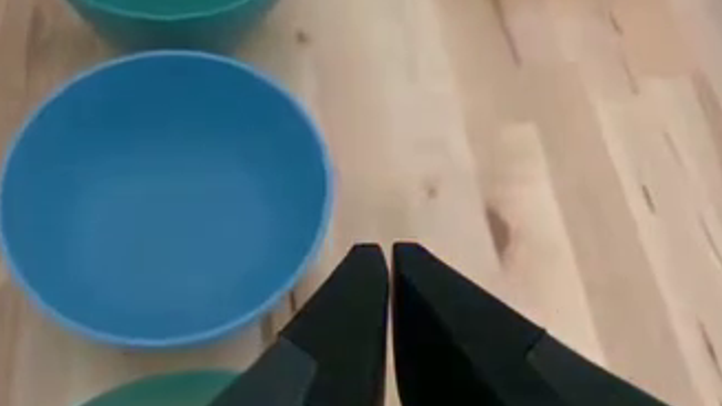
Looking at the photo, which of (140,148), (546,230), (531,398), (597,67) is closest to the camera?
(531,398)

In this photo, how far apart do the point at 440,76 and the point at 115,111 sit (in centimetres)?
20.4

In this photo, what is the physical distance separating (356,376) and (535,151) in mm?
390

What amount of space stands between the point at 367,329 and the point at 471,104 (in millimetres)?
386

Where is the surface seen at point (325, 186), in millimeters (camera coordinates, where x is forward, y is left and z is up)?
(328, 17, 8)

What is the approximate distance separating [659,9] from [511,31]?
0.12 meters

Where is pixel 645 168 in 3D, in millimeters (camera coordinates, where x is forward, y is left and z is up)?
(444, -171, 21)

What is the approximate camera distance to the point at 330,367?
2.67 inches

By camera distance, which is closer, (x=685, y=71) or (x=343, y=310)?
(x=343, y=310)

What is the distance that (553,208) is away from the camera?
423 mm

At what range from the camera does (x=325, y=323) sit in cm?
7.8

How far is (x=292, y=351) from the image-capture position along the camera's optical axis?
0.232ft

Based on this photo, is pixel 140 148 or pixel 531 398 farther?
pixel 140 148

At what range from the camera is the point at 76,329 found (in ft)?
0.93

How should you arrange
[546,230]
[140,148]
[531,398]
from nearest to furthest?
[531,398] → [140,148] → [546,230]

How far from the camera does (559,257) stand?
0.41m

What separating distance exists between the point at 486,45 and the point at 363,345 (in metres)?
0.43

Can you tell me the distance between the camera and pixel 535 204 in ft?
1.38

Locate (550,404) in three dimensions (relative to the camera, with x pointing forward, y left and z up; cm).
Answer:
(6.3, -1.6, -1.7)

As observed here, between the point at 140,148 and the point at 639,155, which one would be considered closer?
the point at 140,148

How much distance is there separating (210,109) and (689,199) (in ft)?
0.94

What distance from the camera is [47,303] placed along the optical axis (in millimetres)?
291

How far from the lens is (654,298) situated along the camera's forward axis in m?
0.40
